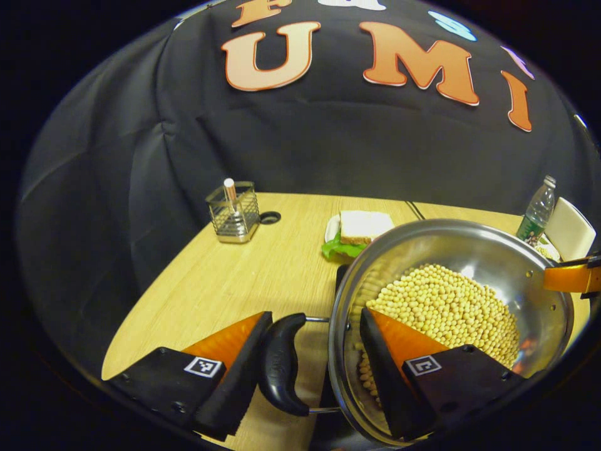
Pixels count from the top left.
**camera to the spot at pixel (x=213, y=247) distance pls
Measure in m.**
~0.374 m

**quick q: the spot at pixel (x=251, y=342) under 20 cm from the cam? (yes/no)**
yes

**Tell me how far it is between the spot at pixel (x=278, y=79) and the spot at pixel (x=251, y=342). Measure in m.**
~0.668 m

